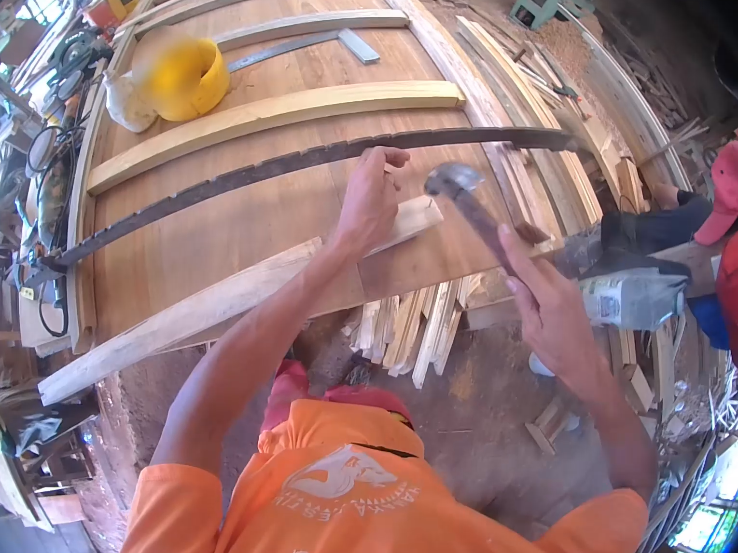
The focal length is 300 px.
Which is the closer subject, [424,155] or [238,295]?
[238,295]

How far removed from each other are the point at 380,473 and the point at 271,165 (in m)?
0.427

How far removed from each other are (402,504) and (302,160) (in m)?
0.424

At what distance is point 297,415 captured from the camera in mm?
466

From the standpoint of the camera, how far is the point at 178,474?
163mm

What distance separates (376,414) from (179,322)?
364 mm

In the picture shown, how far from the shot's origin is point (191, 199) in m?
0.338

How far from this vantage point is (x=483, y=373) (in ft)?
5.012

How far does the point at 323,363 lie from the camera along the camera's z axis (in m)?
1.440

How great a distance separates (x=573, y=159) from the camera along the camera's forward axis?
1.263 meters

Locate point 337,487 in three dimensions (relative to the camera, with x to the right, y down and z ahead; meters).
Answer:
(-0.031, 0.236, 0.271)

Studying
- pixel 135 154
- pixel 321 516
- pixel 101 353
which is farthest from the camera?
pixel 135 154

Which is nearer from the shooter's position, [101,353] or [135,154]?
[101,353]

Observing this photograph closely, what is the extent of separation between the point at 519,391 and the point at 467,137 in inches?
64.14

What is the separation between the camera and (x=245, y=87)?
1.481 feet

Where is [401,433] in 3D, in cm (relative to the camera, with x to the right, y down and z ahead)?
(6.2, 28.3, 48.2)

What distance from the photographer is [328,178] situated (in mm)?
436

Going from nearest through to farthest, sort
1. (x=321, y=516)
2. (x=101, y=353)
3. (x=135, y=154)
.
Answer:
(x=321, y=516) < (x=101, y=353) < (x=135, y=154)

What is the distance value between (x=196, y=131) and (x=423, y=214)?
389 millimetres

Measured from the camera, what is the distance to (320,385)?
144.9cm

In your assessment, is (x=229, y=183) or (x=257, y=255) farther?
(x=257, y=255)

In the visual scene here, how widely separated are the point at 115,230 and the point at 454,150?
56.1 cm

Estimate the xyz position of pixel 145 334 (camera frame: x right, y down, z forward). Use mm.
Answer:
(-307, 76, 319)
